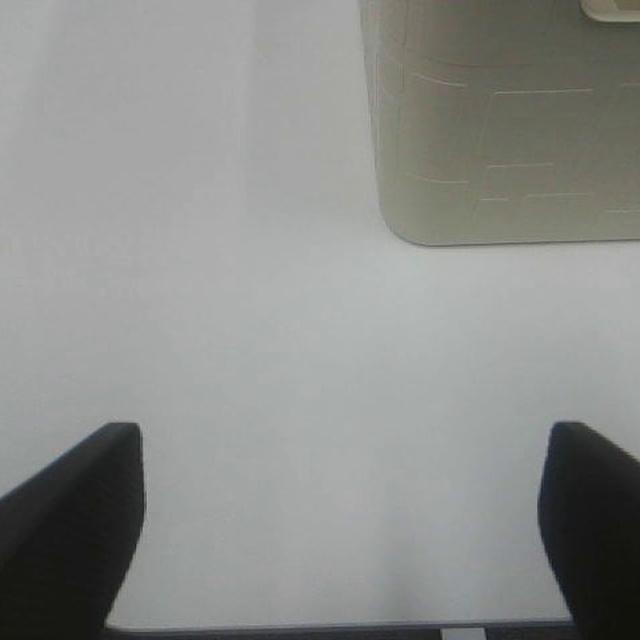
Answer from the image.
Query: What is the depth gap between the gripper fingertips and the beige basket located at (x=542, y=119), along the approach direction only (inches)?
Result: Around 8.9 inches forward.
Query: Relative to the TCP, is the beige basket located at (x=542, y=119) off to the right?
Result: Yes
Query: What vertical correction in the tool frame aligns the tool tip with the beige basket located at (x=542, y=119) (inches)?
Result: Jog 1.5 inches up.
